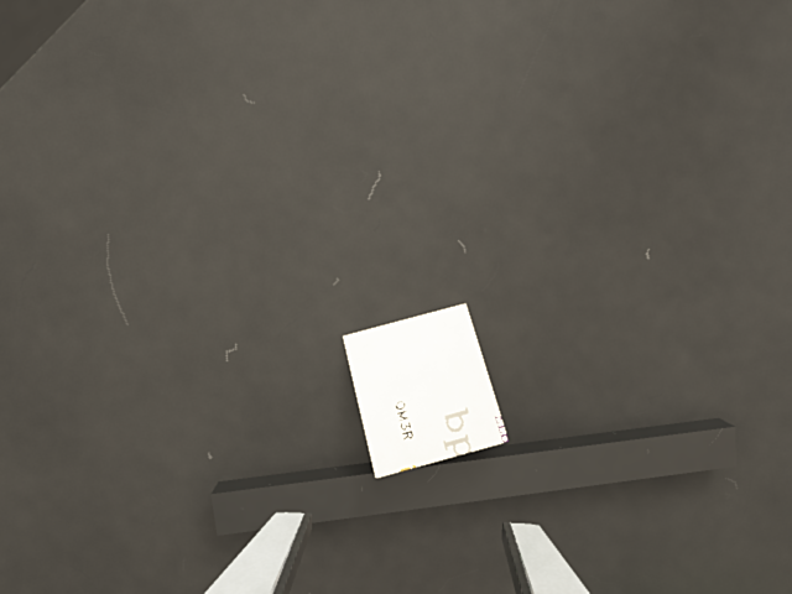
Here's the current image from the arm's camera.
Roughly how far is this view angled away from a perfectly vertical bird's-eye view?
About 7°
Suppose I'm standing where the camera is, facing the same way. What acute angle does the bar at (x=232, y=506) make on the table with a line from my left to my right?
About 6°
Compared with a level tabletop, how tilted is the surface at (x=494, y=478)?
About 0°
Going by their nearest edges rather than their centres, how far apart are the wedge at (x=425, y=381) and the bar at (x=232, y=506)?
About 0.5cm
